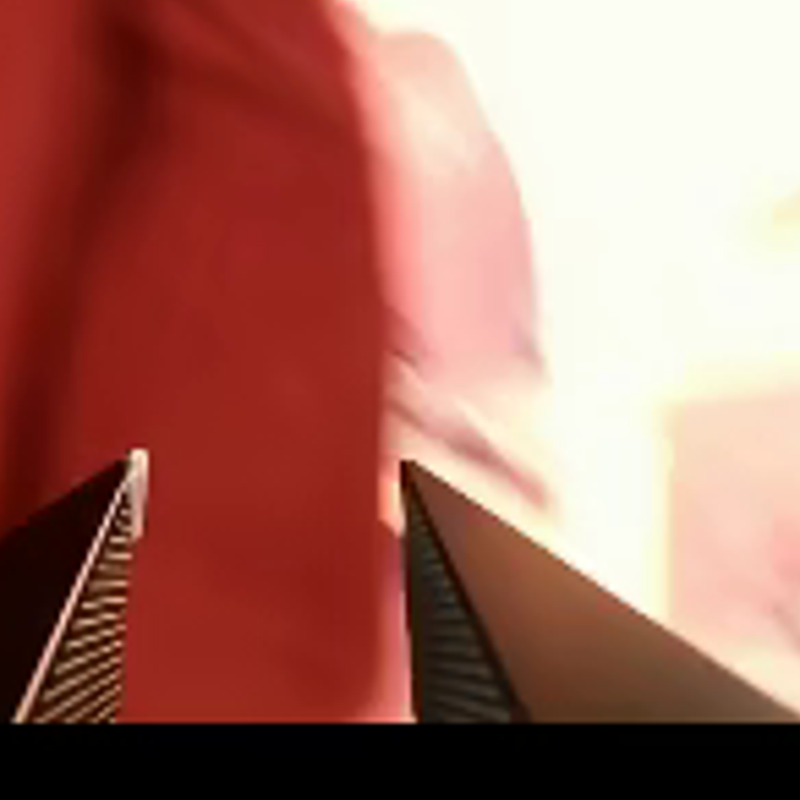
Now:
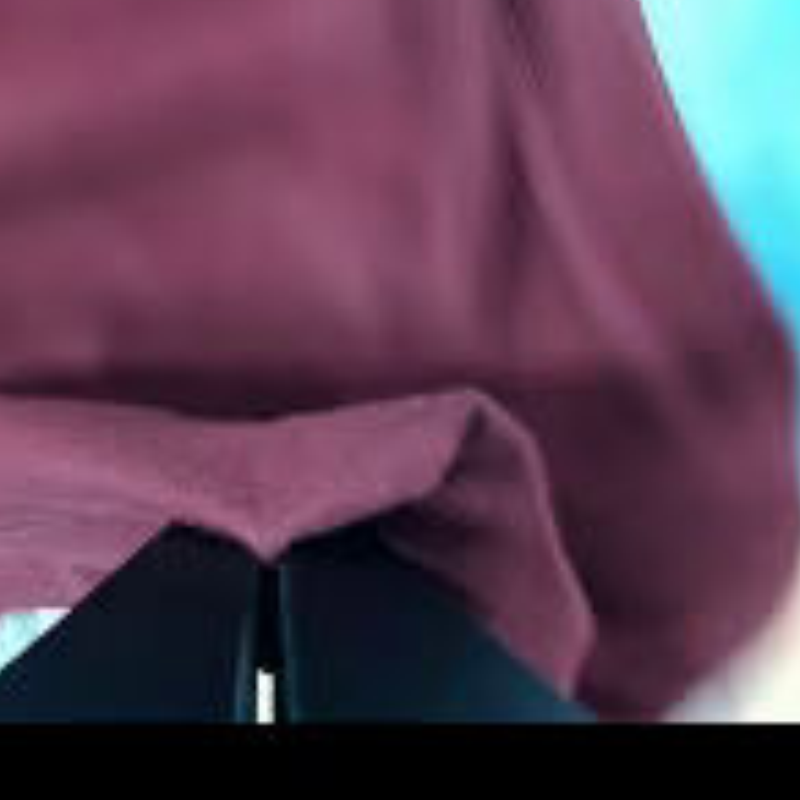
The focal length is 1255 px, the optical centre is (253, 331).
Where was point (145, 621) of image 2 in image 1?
on the gripper
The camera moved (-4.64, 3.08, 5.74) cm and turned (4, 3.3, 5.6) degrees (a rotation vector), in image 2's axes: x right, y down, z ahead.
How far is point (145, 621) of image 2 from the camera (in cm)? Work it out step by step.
Match in image 1: it moves with the camera, so can't triangulate
Depth ≈ 14.2 cm
